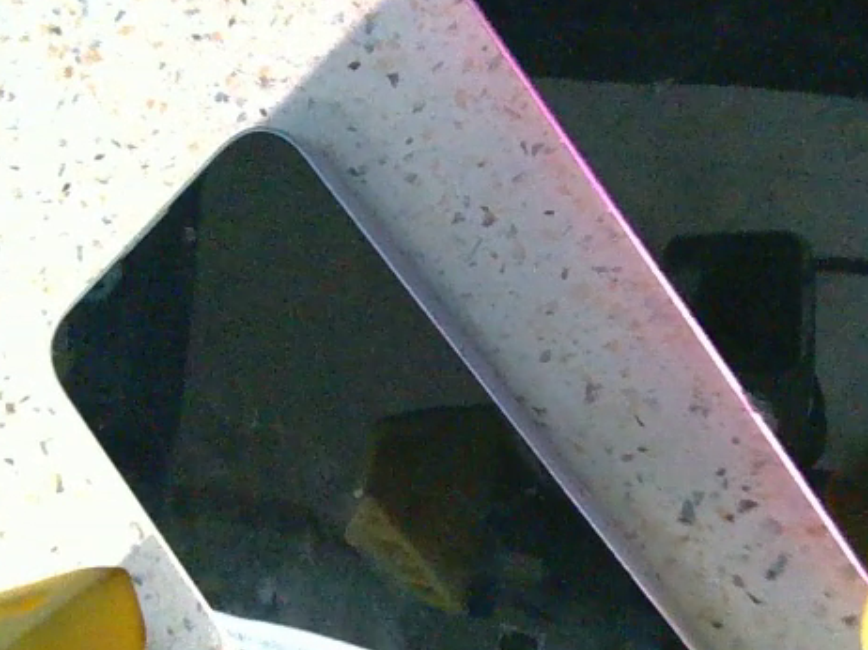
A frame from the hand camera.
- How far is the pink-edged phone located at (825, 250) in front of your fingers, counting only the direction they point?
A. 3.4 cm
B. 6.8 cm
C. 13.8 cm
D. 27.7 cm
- A. 3.4 cm
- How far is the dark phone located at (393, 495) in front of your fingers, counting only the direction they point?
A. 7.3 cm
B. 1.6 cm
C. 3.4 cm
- C. 3.4 cm
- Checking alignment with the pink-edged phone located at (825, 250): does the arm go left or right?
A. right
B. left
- A. right
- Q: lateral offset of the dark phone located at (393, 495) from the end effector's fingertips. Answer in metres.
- Left 0.018 m
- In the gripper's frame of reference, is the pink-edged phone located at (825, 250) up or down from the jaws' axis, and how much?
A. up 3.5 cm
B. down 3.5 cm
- A. up 3.5 cm
